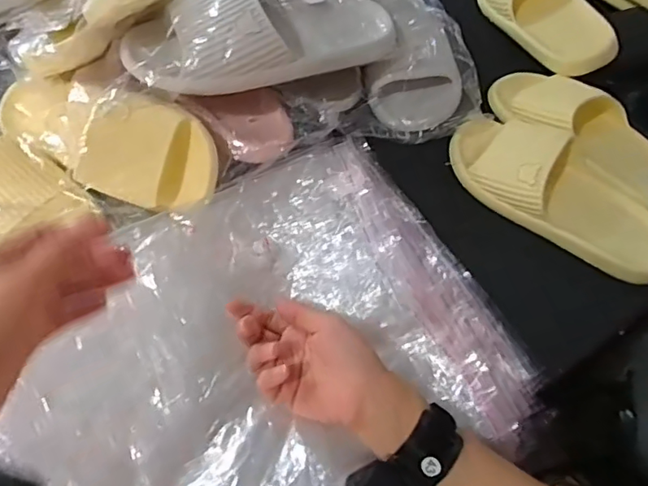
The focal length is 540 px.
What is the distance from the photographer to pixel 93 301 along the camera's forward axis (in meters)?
0.351

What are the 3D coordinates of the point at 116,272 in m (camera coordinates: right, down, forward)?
(-0.129, 0.018, 0.342)

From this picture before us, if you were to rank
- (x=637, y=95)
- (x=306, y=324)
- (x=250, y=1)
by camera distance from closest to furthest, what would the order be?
(x=306, y=324)
(x=250, y=1)
(x=637, y=95)

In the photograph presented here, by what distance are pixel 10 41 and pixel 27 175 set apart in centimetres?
14.0

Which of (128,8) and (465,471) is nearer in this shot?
(465,471)

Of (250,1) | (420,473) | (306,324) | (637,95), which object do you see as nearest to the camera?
(420,473)

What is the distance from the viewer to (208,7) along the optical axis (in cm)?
49.5

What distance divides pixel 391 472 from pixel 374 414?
0.131 ft

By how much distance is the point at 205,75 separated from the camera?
499mm

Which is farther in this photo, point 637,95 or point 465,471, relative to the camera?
point 637,95

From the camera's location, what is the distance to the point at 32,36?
1.640 ft

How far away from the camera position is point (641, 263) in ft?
1.658

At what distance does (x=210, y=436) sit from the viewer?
427 mm

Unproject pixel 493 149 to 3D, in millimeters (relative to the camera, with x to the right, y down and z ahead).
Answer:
(180, -100, 564)

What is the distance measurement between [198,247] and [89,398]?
146mm

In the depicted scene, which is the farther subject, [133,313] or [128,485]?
[133,313]

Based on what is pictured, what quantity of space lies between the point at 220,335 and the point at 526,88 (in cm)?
44.4

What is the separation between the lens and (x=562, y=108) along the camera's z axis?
57.2 centimetres

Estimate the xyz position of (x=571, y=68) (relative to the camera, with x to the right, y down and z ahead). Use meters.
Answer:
(0.325, -0.229, 0.693)

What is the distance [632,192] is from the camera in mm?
547

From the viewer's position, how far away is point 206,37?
19.27 inches

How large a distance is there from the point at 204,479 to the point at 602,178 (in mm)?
471

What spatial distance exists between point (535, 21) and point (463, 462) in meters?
0.613
